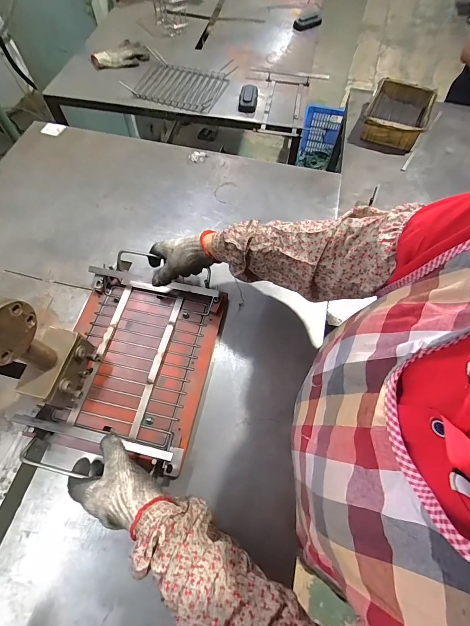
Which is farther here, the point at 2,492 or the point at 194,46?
the point at 194,46

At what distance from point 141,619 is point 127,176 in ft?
2.534

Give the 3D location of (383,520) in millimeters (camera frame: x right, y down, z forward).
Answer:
(97, 135, 201)

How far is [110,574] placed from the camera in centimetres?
39.6

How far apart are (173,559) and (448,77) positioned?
2592 mm

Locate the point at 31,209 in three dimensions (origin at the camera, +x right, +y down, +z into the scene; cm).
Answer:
(-42.3, -21.5, 64.4)

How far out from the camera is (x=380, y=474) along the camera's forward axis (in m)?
0.220

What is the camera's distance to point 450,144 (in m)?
1.034

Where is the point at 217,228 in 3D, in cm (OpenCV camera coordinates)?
(-3.6, -17.6, 64.7)

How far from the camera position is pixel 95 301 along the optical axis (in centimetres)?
55.9

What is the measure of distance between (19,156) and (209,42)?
0.785 m

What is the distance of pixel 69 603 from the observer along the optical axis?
38.4cm

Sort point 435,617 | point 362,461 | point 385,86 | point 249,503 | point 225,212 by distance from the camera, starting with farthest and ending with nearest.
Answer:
point 385,86, point 225,212, point 249,503, point 362,461, point 435,617

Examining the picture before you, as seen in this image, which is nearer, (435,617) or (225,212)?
(435,617)

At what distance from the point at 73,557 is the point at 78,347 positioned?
27.3 centimetres

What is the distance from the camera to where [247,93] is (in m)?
0.874

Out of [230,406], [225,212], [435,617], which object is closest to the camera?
[435,617]

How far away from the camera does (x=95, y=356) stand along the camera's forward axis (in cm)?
47.9

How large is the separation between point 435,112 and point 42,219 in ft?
4.168

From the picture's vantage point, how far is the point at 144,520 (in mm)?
341

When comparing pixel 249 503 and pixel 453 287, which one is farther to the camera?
pixel 249 503

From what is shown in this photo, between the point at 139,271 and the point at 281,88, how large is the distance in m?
0.793

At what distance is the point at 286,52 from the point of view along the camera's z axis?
1042 mm
